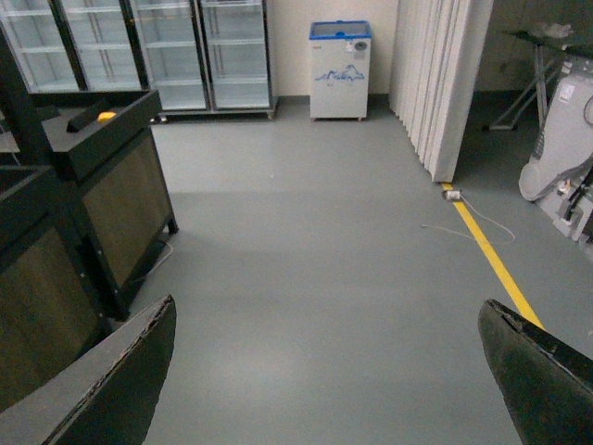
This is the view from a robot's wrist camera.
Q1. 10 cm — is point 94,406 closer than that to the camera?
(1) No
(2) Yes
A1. (2)

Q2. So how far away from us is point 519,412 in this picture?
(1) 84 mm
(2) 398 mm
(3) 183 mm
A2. (1)

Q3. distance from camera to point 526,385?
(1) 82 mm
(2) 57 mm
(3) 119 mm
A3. (1)

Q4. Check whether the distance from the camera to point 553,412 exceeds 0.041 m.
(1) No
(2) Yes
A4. (2)

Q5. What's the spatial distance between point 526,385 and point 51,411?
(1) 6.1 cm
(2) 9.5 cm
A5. (2)

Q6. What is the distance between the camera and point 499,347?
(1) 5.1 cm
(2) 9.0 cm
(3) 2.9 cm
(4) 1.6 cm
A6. (2)

